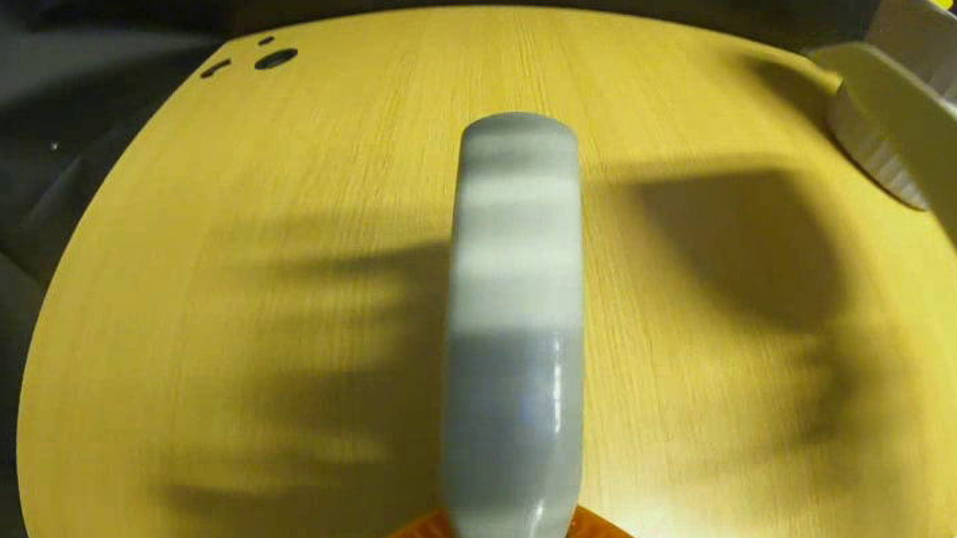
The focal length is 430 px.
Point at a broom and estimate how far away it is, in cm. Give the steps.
Pixel: (514, 356)
Edge pixels: (442, 449), (582, 451)
Span in the image = sqrt((582 - 442)^2 + (451 - 449)^2) = 140 px
Actual span ≈ 3.5 cm
Depth = focal length * actual span / span in the image = 430 * 3.5 / 140 = 10.8 cm
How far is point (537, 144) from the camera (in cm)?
12.7
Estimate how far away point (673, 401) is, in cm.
19.7
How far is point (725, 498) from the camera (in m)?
0.173
